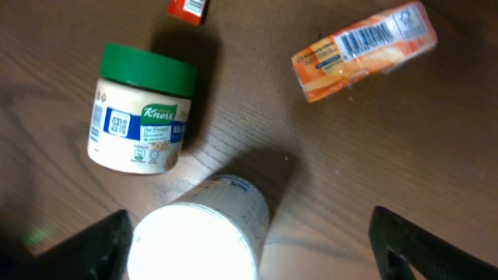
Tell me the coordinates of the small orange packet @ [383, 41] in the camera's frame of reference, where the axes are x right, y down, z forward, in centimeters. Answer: 7.6, -5.4, 13.9
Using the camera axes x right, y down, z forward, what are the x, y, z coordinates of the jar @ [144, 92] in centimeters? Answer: -6.6, -3.0, 16.3
